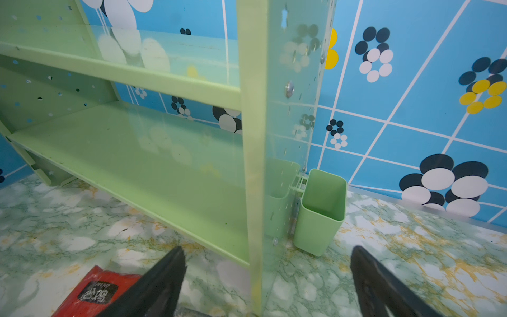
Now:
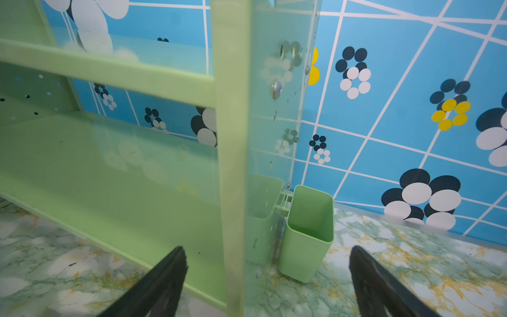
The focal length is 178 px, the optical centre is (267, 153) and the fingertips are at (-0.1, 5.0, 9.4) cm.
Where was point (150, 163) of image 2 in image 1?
[178, 147]
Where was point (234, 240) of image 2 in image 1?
[255, 218]
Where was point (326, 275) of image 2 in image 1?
[337, 251]
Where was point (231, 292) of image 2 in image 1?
[252, 258]
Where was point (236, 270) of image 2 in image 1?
[257, 242]
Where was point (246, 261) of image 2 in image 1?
[264, 235]
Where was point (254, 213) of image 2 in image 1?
[270, 192]
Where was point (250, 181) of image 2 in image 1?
[267, 167]
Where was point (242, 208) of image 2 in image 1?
[262, 192]
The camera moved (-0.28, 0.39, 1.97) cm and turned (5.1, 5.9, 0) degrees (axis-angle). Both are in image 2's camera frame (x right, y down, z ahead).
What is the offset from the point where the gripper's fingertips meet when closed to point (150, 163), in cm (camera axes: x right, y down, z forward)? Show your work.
Match in image 1: (178, 147)
Lens distortion: small
Without the rotation = (178, 147) rotated by (-5.1, -5.9, 0) degrees = (154, 163)
Disparity in x = 154 - 150 = 4 px, too small to triangulate
Depth ≈ 26.5 cm
Right of the camera ≈ -17.6 cm
Down from the camera ≈ 1.4 cm
Offset = (right, down, depth) - fingertips = (-17.6, 1.4, 26.5) - (-0.1, 5.0, 9.4) = (-17.5, -3.6, 17.1) cm
Between the fingers? no
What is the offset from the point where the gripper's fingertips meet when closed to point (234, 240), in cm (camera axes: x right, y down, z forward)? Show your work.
Match in image 1: (255, 218)
Lens distortion: small
Without the rotation = (255, 218) rotated by (-5.1, -5.9, 0) degrees = (236, 238)
Disparity in x = 236 - 234 = 2 px, too small to triangulate
Depth ≈ 9.4 cm
Right of the camera ≈ -1.8 cm
Down from the camera ≈ 4.3 cm
Offset = (right, down, depth) - fingertips = (-1.8, 4.3, 9.4) - (-0.1, 5.0, 9.4) = (-1.7, -0.7, 0.0) cm
Between the fingers? yes
